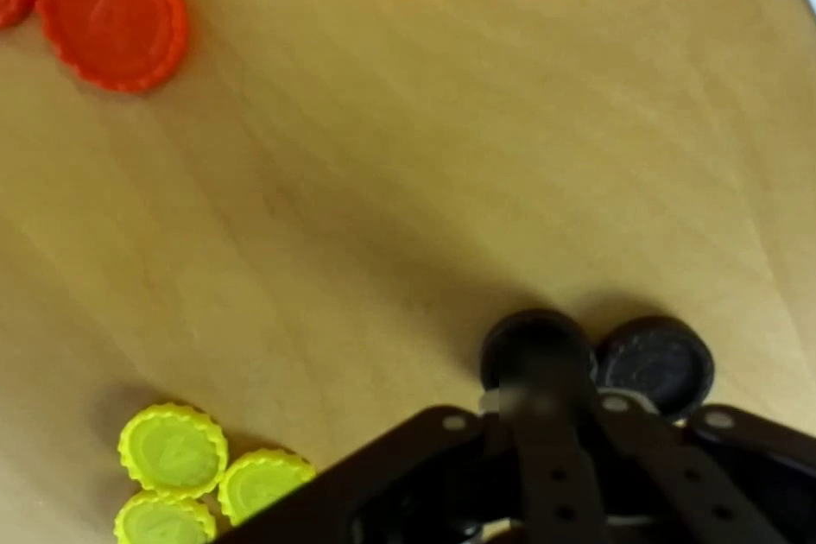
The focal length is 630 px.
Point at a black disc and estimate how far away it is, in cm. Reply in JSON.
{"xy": [653, 353], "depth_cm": 16.7}
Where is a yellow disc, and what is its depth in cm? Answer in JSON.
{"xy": [173, 445], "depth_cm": 18.7}
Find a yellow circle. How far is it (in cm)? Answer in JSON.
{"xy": [268, 471], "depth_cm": 18.9}
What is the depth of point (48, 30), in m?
0.14
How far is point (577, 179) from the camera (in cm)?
15.5
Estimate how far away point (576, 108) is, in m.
0.15
